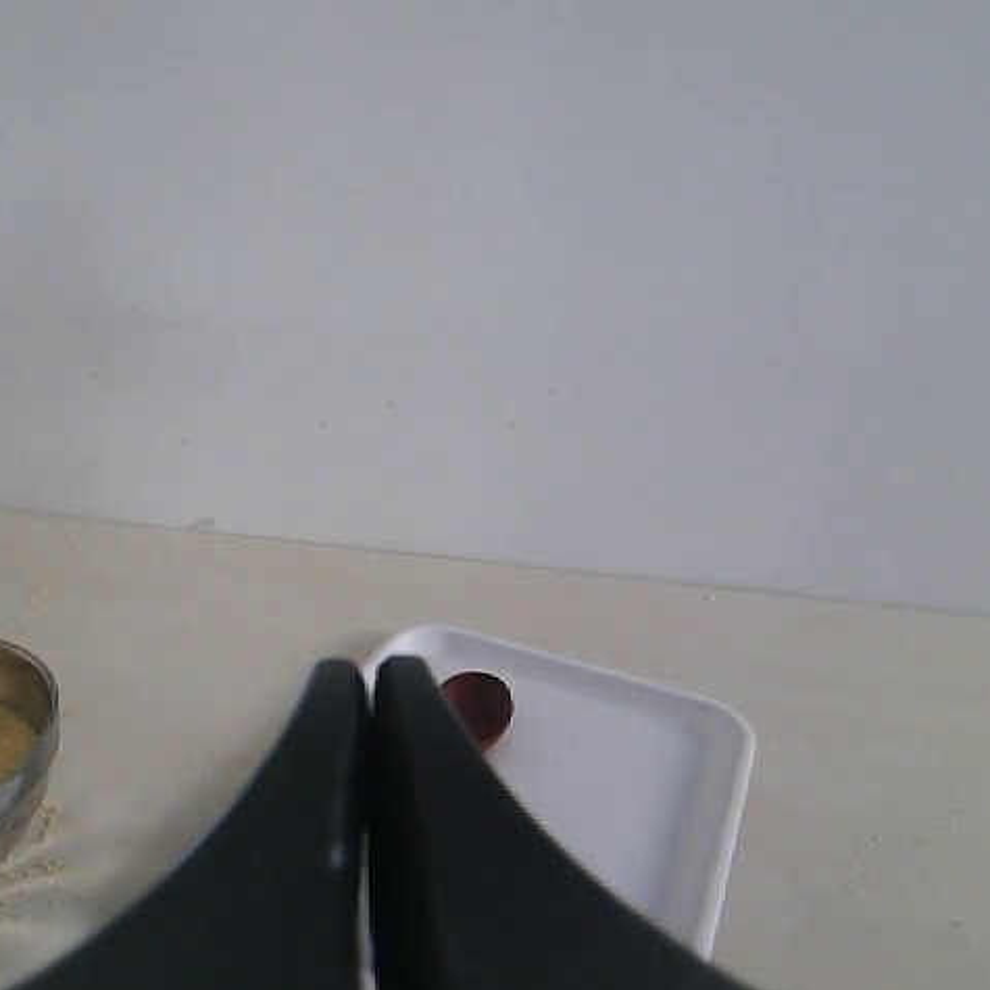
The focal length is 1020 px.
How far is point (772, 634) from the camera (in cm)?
62.4
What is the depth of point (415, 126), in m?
0.59
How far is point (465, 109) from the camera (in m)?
0.59
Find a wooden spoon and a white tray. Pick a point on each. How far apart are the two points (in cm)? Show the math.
Wooden spoon: at (480, 707), depth ≈ 51.7 cm
White tray: at (632, 782), depth ≈ 48.0 cm
Gap across the image ≈ 7.1 cm
Depth gap = 51.7 - 48.0 = 3.7 cm
Straight-line distance = √(gap across the image² + depth gap²) = √(7.1² + 3.7²) = 8.0 cm
